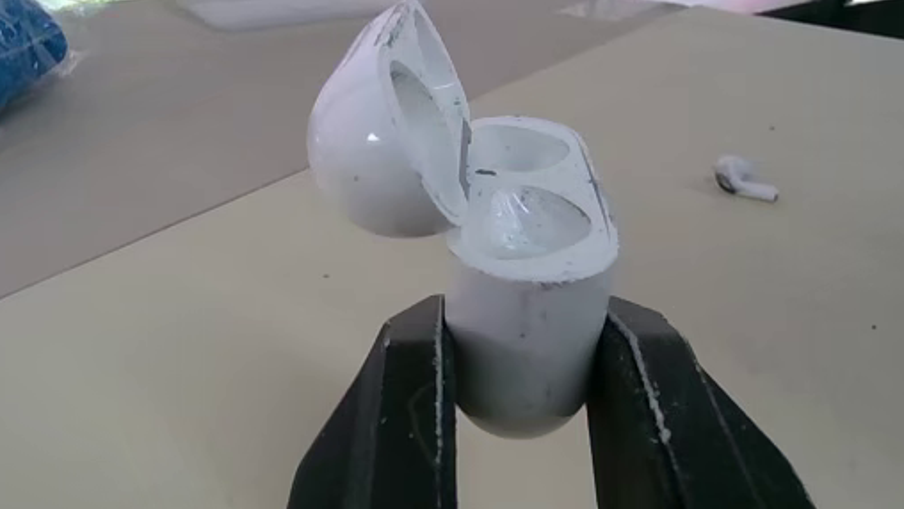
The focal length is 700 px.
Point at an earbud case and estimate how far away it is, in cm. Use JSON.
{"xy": [411, 168], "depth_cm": 6.9}
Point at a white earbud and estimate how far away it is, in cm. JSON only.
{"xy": [732, 168], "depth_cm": 31.3}
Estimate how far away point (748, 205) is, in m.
0.295
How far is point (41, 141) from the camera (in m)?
0.324
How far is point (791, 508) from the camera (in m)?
0.062
